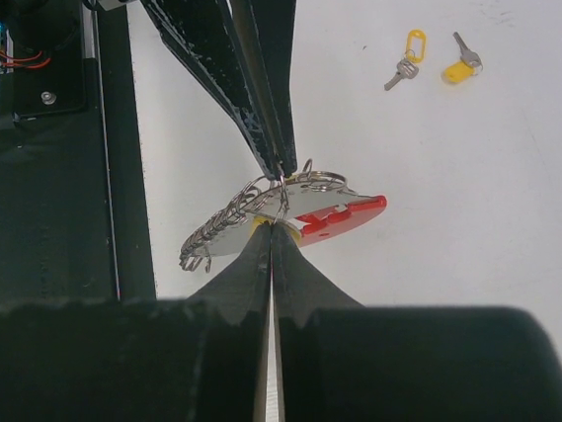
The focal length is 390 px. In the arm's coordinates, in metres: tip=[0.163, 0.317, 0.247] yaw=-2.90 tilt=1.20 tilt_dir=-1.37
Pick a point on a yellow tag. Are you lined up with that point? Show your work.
Yellow tag: pixel (458, 71)
Where the gripper would land if it went straight down: (248, 283)
Offset right in the picture ≈ 0.247 m
Offset up in the picture ≈ 0.248 m
Picture right, in the arm's axes = (cos(yaw), sin(yaw)) = (cos(-2.90), sin(-2.90)) = (-0.971, -0.239)
Picture up, in the arm's axes = (-sin(yaw), cos(yaw)) = (0.239, -0.971)
Move = offset right × picture right + offset up × picture up = 0.247 × (-0.971, -0.239) + 0.248 × (0.239, -0.971) = (-0.181, -0.300) m
Target = tip + move = (0.163, 0.317) + (-0.181, -0.300) = (-0.018, 0.017) m
Length of the move = √((-0.181)² + (-0.300)²) = 0.350 m
Lined up (within 0.02 m)? 0.350 ≥ 0.02, so no
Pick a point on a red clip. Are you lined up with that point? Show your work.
Red clip: pixel (329, 223)
Where the gripper would land if it went straight down: (248, 283)
Offset right in the picture ≈ 0.038 m
Offset up in the picture ≈ 0.019 m
Picture right, in the arm's axes = (cos(yaw), sin(yaw)) = (cos(-2.90), sin(-2.90)) = (-0.971, -0.239)
Picture up, in the arm's axes = (-sin(yaw), cos(yaw)) = (0.239, -0.971)
Move = offset right × picture right + offset up × picture up = 0.038 × (-0.971, -0.239) + 0.019 × (0.239, -0.971) = (-0.032, -0.028) m
Target = tip + move = (0.163, 0.317) + (-0.032, -0.028) = (0.131, 0.289) m
Length of the move = √((-0.032)² + (-0.028)²) = 0.043 m
Lined up (within 0.02 m)? 0.043 ≥ 0.02, so no
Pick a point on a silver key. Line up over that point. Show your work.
Silver key: pixel (406, 68)
Where the gripper would land if it went straight down: (248, 283)
Offset right in the picture ≈ 0.183 m
Offset up in the picture ≈ 0.250 m
Picture right, in the arm's axes = (cos(yaw), sin(yaw)) = (cos(-2.90), sin(-2.90)) = (-0.971, -0.239)
Picture up, in the arm's axes = (-sin(yaw), cos(yaw)) = (0.239, -0.971)
Move = offset right × picture right + offset up × picture up = 0.183 × (-0.971, -0.239) + 0.250 × (0.239, -0.971) = (-0.118, -0.286) m
Target = tip + move = (0.163, 0.317) + (-0.118, -0.286) = (0.045, 0.031) m
Length of the move = √((-0.118)² + (-0.286)²) = 0.309 m
Lined up before moving (within 0.02 m)? 0.309 ≥ 0.02, so no
